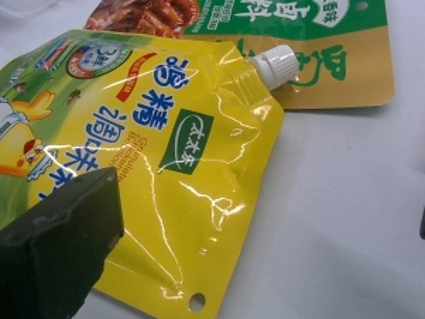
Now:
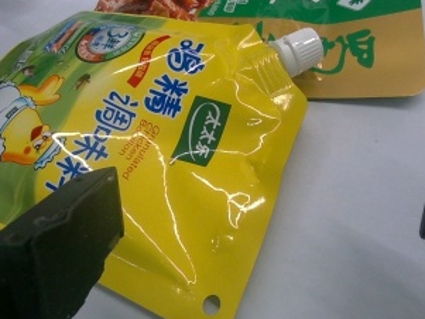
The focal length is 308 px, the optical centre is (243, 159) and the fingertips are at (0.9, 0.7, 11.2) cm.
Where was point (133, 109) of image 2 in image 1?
[121, 122]
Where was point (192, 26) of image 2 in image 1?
[177, 43]
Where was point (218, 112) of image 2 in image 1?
[201, 123]
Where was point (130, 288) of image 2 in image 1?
[120, 290]
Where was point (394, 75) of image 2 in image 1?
[364, 87]
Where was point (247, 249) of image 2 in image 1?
[229, 249]
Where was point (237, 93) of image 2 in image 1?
[220, 106]
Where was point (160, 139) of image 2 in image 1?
[147, 149]
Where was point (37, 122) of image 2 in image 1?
[29, 136]
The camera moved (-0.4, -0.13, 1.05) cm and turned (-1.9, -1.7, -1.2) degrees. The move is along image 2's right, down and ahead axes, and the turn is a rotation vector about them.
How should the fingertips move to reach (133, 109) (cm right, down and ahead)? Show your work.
Match in image 1: (121, 122)
Lens distortion: small
Corrected for the turn = (121, 122) rotated by (1.9, 1.7, 1.2) degrees = (132, 110)
Parallax in x = 132 - 133 = -1 px, too small to triangulate
Depth ≈ 14.8 cm
Right of the camera = (x - centre x) * depth / focal length = (133 - 243) * 14.8 / 308 = -5.3 cm
Down from the camera = (y - centre y) * depth / focal length = (109 - 159) * 14.8 / 308 = -2.4 cm
Offset = (right, down, depth) - fingertips = (-5.3, -2.4, 14.8) - (0.9, 0.7, 11.2) = (-6.2, -3.1, 3.6) cm
Would closing now pinch that exact spot? no
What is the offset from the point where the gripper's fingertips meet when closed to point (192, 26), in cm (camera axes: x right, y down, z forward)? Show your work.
Match in image 1: (177, 43)
Lens distortion: small
Corrected for the turn = (177, 43) rotated by (1.9, 1.7, 1.2) degrees = (188, 31)
Parallax in y = 31 - 26 = 5 px, too small to triangulate
Depth ≈ 17.5 cm
Right of the camera = (x - centre x) * depth / focal length = (192 - 243) * 17.5 / 308 = -2.9 cm
Down from the camera = (y - centre y) * depth / focal length = (26 - 159) * 17.5 / 308 = -7.6 cm
Offset = (right, down, depth) - fingertips = (-2.9, -7.6, 17.5) - (0.9, 0.7, 11.2) = (-3.8, -8.3, 6.3) cm
Would closing now pinch that exact spot? no
